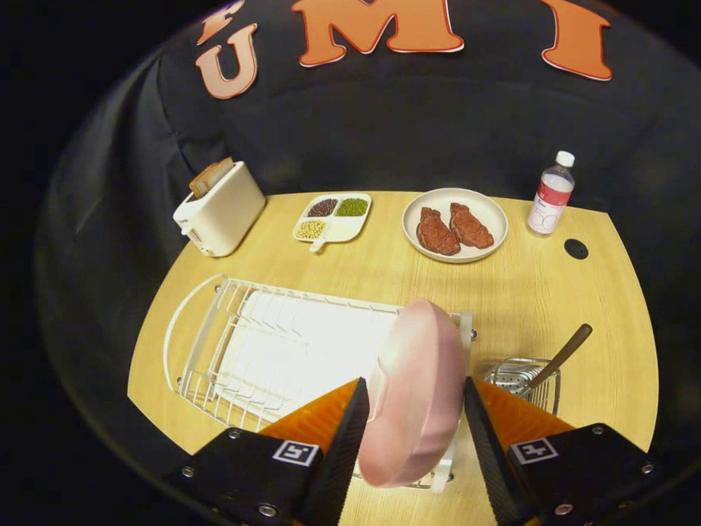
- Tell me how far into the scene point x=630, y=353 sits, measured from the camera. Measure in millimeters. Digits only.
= 190
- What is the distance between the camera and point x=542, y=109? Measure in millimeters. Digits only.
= 309
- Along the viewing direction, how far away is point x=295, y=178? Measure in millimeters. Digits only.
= 733
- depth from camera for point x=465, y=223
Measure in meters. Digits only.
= 0.423
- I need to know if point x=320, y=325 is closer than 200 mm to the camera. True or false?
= false
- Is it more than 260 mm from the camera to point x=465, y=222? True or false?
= true
